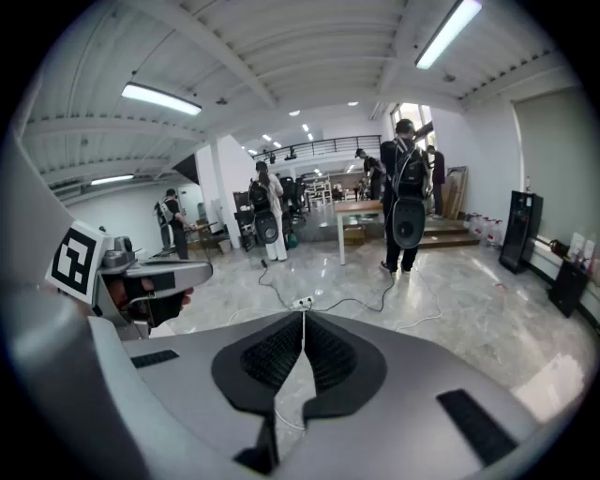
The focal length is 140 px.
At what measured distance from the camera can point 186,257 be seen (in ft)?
7.327

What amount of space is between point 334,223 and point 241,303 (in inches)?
92.17

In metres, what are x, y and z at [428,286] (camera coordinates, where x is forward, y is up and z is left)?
(1.222, -0.467, -1.352)

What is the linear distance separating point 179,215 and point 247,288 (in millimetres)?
1841

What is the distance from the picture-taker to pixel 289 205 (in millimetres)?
3357

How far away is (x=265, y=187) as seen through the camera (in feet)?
6.153

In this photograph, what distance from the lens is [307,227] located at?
3.018 metres

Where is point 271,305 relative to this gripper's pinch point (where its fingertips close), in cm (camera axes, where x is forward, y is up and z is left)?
(127.0, -58.3, 34.0)

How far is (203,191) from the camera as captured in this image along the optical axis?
3.211m

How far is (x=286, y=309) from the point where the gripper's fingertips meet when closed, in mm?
1339

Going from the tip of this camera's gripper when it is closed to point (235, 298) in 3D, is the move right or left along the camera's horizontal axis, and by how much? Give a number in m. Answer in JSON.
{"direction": "left", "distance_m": 0.809}

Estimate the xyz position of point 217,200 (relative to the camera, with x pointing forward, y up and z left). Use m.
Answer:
(3.498, 1.213, 2.424)

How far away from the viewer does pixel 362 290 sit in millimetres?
1411

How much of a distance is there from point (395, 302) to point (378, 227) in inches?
72.86

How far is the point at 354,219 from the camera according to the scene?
121.28 inches

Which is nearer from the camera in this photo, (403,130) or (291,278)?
(403,130)

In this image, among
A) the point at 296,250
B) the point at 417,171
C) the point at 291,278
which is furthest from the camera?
the point at 296,250

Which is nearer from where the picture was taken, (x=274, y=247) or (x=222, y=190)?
(x=274, y=247)

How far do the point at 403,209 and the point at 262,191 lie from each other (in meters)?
1.739

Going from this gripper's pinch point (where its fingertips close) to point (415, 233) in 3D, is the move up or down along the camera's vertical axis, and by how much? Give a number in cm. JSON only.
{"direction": "up", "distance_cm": 14.7}

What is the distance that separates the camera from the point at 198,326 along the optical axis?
1108mm

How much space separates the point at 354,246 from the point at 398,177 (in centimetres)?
155.7

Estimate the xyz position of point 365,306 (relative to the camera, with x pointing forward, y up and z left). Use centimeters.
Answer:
(120.2, -58.2, -55.9)

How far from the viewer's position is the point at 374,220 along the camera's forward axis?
2808 millimetres

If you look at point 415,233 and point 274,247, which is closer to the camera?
point 415,233

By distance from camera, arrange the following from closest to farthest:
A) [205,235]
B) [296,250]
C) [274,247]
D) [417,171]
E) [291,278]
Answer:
[417,171] → [291,278] → [274,247] → [296,250] → [205,235]

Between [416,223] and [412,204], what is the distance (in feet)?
0.603
